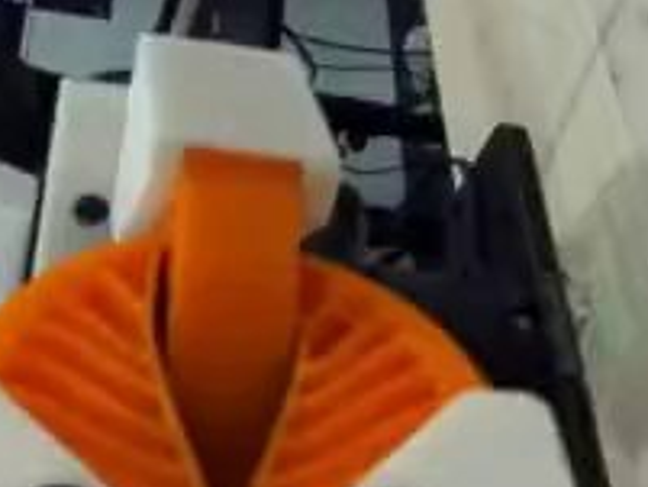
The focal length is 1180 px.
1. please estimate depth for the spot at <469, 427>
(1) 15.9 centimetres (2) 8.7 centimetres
(1)
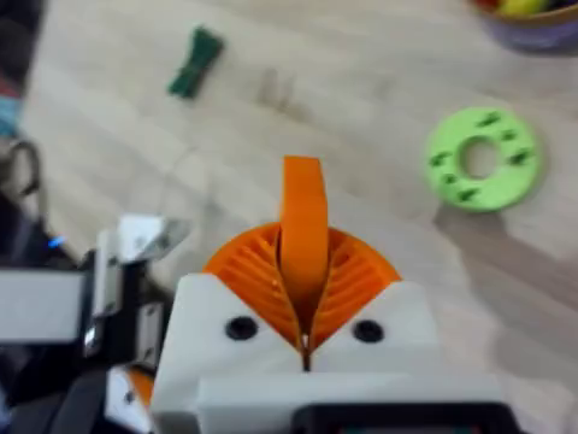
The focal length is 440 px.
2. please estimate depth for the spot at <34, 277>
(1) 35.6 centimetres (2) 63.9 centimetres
(1)
